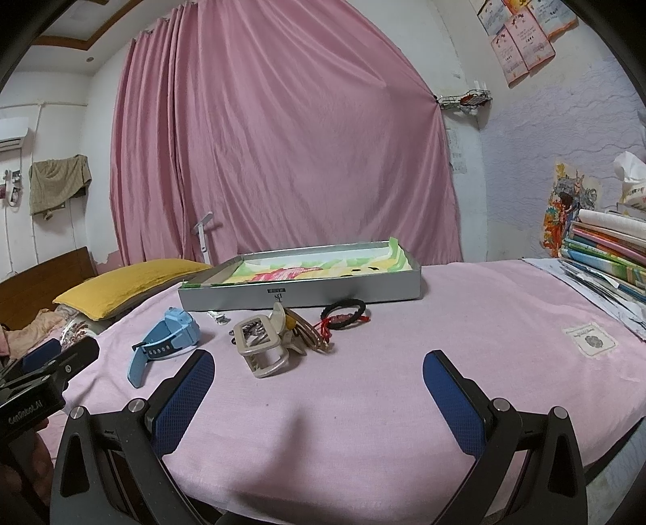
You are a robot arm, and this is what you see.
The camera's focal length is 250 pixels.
1. Does the camera see the spot at pixel (443, 130) at a greater distance than the spot at pixel (126, 211)?
(A) No
(B) Yes
(A) No
2. how far away is the spot at pixel (347, 190) from the camera in this shot
(A) 50.0 in
(B) 25.5 in
(A) 50.0 in
3. Camera-to-spot at pixel (405, 468) range?
(A) 1.9 in
(B) 3.9 in
(B) 3.9 in
4. Please tell me the depth of the spot at pixel (400, 212) as seen from the camera.
(A) 49.6 in
(B) 33.2 in
(A) 49.6 in
5. Compare the depth of the spot at pixel (227, 475) and the spot at pixel (275, 266); which is closer to the camera?
(A) the spot at pixel (275, 266)
(B) the spot at pixel (227, 475)
(B) the spot at pixel (227, 475)
